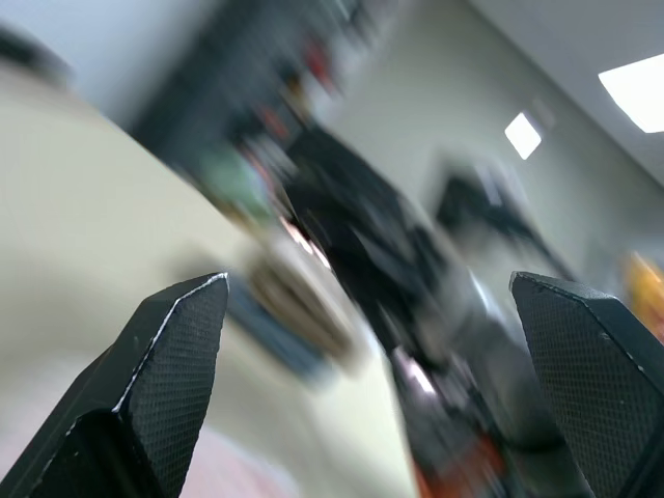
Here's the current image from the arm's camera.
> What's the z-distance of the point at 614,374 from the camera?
6.5 cm
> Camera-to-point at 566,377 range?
7.9 cm
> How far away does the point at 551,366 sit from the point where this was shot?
8.5 cm
